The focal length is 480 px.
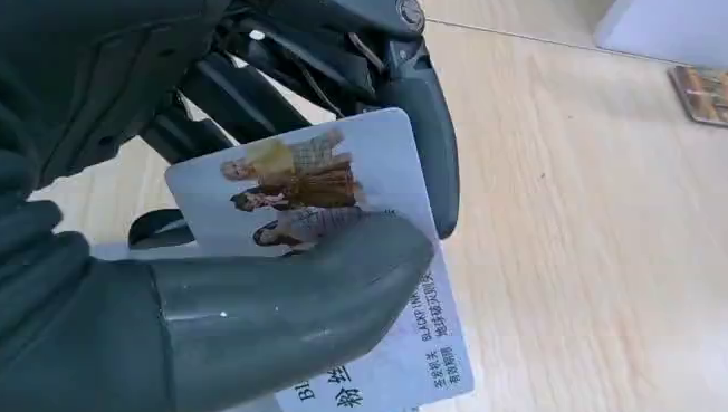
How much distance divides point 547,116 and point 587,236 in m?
0.099

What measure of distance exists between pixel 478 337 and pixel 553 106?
0.638ft

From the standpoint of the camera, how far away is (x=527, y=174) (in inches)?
11.57

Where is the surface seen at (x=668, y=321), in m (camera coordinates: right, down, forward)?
(0.164, 0.062, 0.243)

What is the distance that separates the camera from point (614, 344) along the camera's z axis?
0.229m

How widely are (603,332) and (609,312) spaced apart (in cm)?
1.4

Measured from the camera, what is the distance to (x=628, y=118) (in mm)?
348

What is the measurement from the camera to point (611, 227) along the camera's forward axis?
0.916ft

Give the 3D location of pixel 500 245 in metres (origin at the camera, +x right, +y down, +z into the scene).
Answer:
(0.075, 0.021, 0.258)

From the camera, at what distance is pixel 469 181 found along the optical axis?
282 mm

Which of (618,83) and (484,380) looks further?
(618,83)

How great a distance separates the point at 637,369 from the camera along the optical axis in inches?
8.75

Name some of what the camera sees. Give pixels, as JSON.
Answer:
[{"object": "card", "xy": [395, 173]}]

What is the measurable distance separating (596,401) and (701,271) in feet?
0.403

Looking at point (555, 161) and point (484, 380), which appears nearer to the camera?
point (484, 380)

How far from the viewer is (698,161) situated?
334 mm

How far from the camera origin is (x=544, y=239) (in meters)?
0.266
